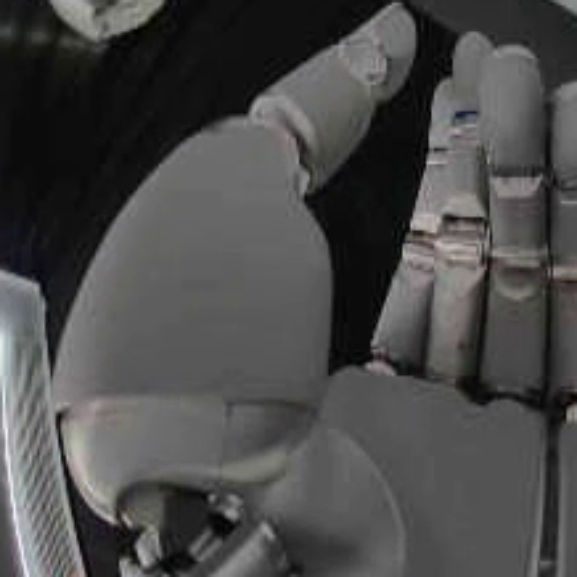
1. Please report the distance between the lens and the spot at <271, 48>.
0.892 meters
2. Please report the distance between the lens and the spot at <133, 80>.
1.322 meters
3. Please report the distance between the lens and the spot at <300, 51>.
0.818 meters
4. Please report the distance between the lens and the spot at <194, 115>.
1.056 meters
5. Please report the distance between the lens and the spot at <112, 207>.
1.305 meters
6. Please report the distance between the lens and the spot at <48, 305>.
1.625 meters
